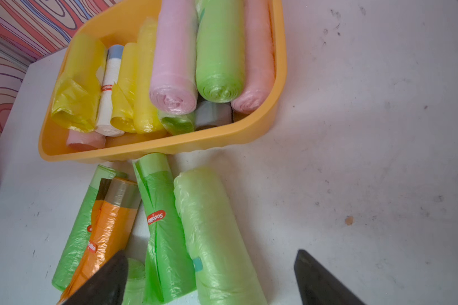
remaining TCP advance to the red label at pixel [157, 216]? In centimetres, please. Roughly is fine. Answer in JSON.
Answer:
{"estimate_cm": 9}
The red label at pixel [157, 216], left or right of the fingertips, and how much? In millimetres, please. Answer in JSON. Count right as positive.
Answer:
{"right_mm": -58}
